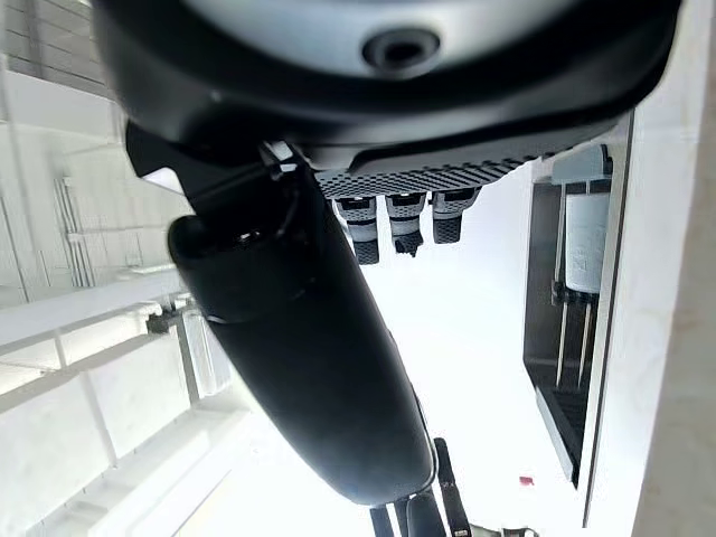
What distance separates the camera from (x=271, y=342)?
0.066 meters

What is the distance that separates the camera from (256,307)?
6.2 cm

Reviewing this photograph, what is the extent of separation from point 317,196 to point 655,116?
0.988ft

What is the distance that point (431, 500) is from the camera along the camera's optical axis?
17.6 cm

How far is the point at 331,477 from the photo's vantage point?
8.5 cm

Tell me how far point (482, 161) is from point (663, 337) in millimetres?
260

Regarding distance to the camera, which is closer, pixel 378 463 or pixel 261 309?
pixel 261 309

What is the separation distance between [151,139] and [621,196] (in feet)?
1.156

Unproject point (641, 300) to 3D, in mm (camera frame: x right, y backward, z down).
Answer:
(219, -262, 16)

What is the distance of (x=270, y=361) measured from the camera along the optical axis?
67 millimetres

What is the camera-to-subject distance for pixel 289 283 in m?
0.061

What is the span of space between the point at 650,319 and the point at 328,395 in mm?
287

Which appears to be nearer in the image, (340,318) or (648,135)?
(340,318)

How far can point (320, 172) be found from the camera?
0.074 metres

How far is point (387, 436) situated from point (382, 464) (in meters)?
0.010

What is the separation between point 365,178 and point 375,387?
0.050 metres

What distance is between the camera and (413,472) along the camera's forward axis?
0.089m

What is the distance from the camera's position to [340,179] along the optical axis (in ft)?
0.268

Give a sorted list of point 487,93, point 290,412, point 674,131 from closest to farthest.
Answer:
point 487,93, point 290,412, point 674,131

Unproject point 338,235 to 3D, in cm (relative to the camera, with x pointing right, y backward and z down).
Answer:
(-0.4, -6.6, -0.9)

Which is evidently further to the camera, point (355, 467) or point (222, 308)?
point (355, 467)

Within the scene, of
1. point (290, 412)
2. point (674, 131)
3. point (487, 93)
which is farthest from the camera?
point (674, 131)

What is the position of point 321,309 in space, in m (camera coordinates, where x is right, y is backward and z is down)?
(-0.007, -0.064, 0.006)
